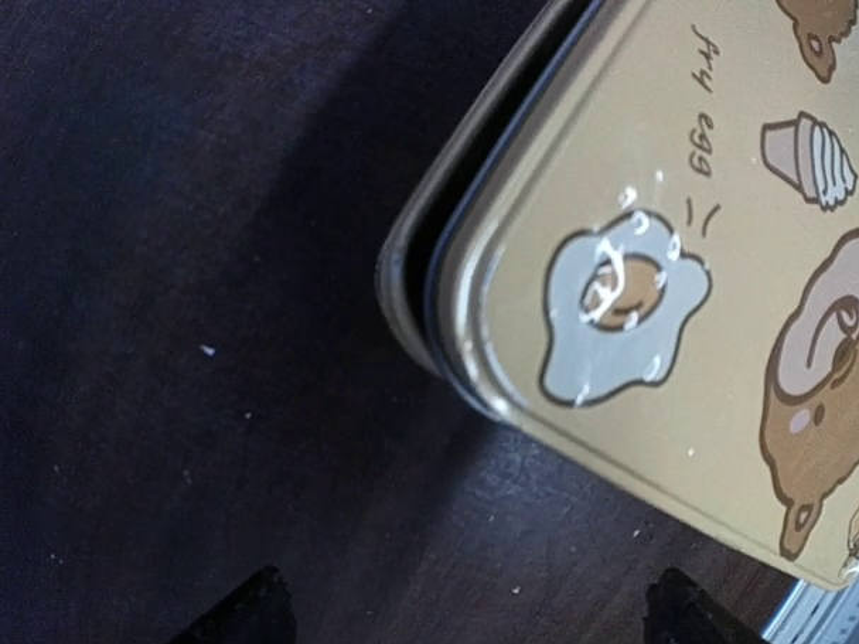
How far ahead of your fingertips is the lid at [671, 289], counting only the way the gripper faces? -> 9 mm
Determine whether the gripper is lined up with the lid at [671, 289] to a tolerance of 36 mm. True or false? -> false
